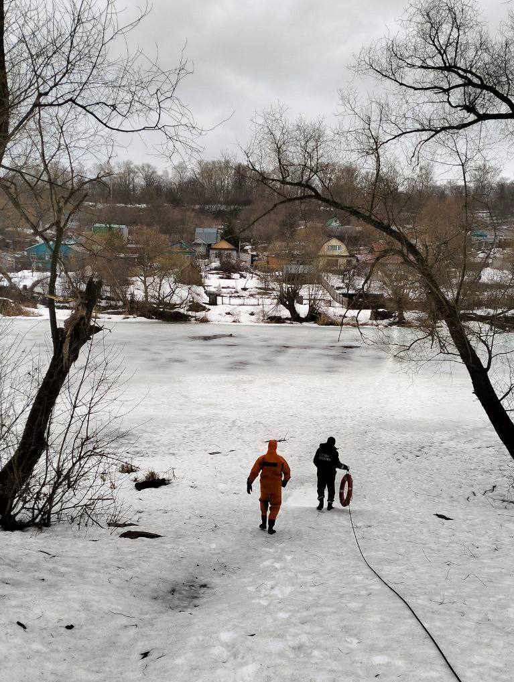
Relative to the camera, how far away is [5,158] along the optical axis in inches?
223

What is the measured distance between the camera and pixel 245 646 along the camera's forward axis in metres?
3.99

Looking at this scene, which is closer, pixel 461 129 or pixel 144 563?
pixel 144 563

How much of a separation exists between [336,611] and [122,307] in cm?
4593

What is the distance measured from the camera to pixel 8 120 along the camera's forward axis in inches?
202

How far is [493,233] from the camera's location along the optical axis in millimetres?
10983

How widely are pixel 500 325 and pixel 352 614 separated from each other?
8168 millimetres

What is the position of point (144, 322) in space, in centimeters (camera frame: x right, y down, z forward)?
(-1021, -163, 4441)

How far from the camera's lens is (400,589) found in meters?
5.36

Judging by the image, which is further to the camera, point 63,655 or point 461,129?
point 461,129

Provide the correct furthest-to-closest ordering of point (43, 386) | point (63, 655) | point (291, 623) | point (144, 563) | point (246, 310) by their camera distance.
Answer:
point (246, 310) > point (43, 386) > point (144, 563) > point (291, 623) > point (63, 655)

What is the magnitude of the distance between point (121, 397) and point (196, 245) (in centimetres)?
6177

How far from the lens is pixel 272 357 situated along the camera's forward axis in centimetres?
2883

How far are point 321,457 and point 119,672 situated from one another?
567 centimetres

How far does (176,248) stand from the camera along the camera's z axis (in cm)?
6127

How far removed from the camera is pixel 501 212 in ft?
35.4

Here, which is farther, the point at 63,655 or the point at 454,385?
the point at 454,385

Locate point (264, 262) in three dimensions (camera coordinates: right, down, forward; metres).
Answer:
(0.90, -9.62, 60.49)

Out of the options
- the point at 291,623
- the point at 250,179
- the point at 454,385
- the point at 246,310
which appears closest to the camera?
the point at 291,623

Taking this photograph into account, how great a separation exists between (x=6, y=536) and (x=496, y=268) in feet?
61.2

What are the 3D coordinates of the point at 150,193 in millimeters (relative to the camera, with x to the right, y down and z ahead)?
(-13663, -18787, 63571)

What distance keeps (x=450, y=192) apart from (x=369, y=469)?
6730mm

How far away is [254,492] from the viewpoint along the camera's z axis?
10.3 meters
